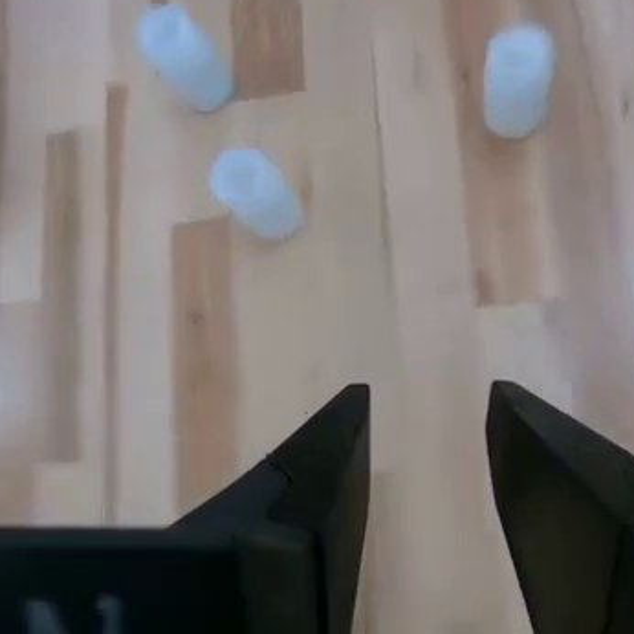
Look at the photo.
Measured end to end, the small pale bottle near (246, 178) is approximately six centimetres.
The physical width of the small pale bottle near (246, 178) comes out to four centimetres.
